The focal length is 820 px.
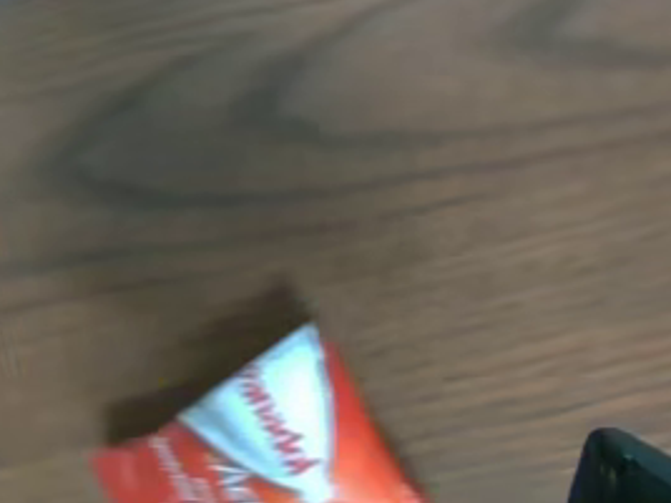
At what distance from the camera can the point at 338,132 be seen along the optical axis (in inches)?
12.97

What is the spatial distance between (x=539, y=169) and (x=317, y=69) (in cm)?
9.4

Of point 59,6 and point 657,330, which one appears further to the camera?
point 59,6

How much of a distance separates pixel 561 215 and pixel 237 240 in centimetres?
11.9

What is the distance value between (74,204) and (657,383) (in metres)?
0.219

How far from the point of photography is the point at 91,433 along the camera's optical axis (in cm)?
29.3

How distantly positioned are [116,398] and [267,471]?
2.94 inches

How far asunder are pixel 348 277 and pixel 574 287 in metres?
0.078

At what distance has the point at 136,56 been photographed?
0.341m

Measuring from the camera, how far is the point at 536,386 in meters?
0.300

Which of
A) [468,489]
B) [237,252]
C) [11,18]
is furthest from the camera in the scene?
[11,18]

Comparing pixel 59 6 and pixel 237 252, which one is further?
pixel 59 6

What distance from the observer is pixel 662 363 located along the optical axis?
302mm

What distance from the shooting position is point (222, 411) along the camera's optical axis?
0.846 ft

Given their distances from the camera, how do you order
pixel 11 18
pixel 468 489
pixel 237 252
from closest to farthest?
pixel 468 489 → pixel 237 252 → pixel 11 18

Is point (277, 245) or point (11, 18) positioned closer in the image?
point (277, 245)

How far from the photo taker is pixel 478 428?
29.5cm

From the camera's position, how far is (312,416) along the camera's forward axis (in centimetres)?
25.8

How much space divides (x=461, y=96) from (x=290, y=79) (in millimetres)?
68

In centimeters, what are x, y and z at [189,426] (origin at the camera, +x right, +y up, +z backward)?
(-4.6, -5.4, -25.6)

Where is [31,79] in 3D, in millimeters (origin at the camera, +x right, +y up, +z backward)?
(-133, 75, -338)

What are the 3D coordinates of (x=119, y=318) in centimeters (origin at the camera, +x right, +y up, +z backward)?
(-8.3, -2.6, -30.6)

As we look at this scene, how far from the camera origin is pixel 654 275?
12.28 inches
